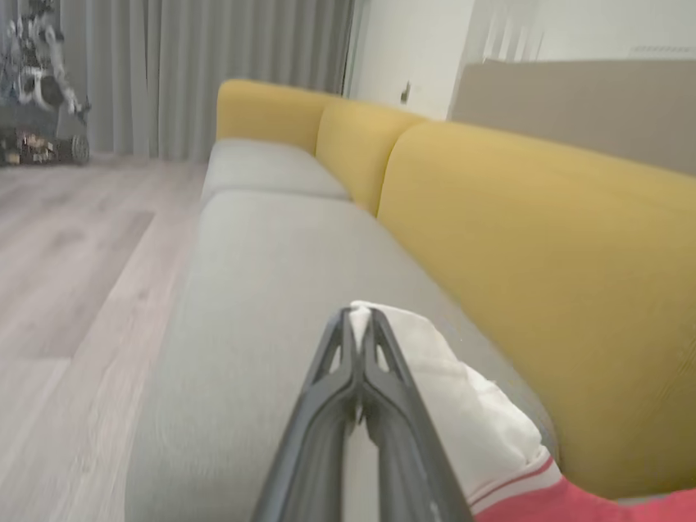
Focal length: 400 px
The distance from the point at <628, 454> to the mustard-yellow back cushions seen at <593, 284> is 0.24 meters.
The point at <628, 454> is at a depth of 0.52 meters.
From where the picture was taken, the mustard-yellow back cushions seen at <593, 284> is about 0.58 meters away.
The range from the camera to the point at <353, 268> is 0.85 meters.
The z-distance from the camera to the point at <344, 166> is 1.91 meters.
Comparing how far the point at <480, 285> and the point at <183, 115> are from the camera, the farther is the point at <183, 115>.
